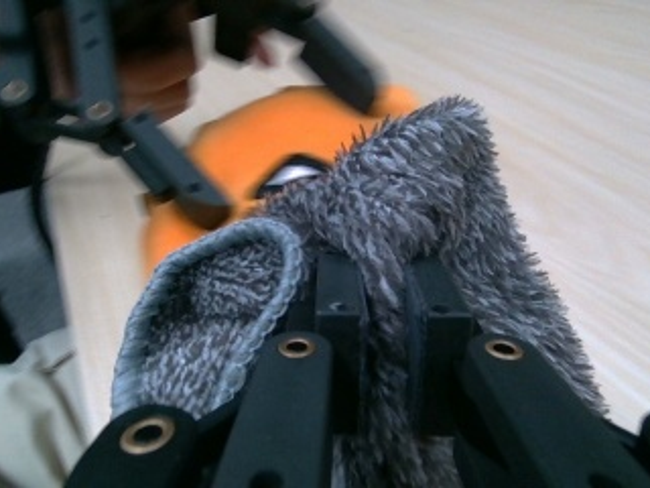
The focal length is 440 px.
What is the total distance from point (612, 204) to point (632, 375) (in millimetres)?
101

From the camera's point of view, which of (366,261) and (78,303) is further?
(78,303)

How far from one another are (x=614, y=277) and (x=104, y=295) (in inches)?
10.00

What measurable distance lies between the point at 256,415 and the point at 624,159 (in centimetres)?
28.0

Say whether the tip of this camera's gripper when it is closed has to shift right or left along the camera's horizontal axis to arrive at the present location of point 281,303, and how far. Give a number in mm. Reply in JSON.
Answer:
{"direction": "left", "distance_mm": 19}

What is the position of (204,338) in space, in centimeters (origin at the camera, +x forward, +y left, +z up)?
(9.6, 2.6, -2.0)

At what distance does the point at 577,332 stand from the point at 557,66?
0.810 feet

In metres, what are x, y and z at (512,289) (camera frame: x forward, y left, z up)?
(0.106, -0.045, -0.011)

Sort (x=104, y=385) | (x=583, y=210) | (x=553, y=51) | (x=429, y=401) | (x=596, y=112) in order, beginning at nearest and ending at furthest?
1. (x=429, y=401)
2. (x=104, y=385)
3. (x=583, y=210)
4. (x=596, y=112)
5. (x=553, y=51)

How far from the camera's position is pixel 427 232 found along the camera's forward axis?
92 mm

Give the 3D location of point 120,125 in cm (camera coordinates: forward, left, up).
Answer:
(13.3, 6.2, 3.6)

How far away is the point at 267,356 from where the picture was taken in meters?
0.065

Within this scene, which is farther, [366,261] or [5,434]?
[5,434]

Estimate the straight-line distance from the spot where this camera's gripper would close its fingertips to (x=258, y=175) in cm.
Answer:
6.1

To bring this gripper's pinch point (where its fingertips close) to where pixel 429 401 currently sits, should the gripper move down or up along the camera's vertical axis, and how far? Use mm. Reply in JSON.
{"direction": "down", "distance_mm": 20}

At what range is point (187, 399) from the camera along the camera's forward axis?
9.0 cm

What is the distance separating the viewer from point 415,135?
98 mm

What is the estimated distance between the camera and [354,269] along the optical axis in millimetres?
87

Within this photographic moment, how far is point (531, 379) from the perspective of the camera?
0.060 metres

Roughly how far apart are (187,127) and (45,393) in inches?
8.57

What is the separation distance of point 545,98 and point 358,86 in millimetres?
211

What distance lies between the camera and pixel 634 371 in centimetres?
16.9

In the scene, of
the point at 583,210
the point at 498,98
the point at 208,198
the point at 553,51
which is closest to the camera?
the point at 208,198

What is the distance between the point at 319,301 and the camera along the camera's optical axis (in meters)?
0.076

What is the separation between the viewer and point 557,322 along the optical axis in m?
0.105

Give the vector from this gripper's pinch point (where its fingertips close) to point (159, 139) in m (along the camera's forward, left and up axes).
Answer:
(0.020, 0.060, 0.038)
